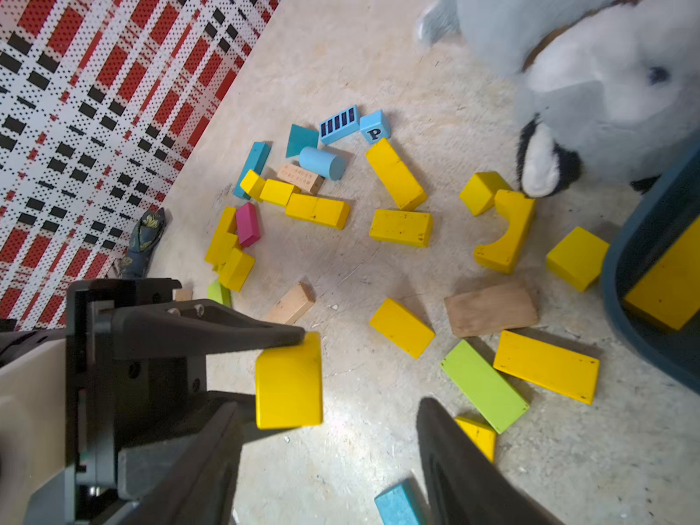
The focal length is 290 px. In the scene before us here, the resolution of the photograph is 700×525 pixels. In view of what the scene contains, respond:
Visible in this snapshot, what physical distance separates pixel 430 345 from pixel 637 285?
0.479ft

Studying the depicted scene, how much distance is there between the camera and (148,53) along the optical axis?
515mm

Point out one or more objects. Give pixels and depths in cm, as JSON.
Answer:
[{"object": "bare-wood block", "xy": [299, 178], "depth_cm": 40.0}, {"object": "light blue brick", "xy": [338, 121], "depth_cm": 39.5}, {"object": "light blue cube", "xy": [374, 129], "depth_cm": 35.0}]

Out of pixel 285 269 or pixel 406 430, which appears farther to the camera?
pixel 285 269

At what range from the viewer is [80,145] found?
501 mm

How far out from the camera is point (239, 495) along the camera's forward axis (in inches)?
12.73

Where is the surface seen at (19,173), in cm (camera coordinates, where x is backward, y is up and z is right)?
(-45.7, 14.4, -57.2)

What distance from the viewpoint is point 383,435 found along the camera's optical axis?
274 millimetres

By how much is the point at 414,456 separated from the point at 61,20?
2.422ft

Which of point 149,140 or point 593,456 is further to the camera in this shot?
point 149,140

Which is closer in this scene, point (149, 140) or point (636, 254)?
point (636, 254)

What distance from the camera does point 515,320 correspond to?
0.23 metres

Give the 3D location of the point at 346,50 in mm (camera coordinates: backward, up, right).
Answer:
(-450, 305, -7)

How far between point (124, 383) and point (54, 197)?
0.62 m

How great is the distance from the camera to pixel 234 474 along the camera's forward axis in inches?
3.57

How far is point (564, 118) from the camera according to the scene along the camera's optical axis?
205mm

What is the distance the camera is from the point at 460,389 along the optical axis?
0.24 m

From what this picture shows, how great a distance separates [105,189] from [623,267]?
0.78m
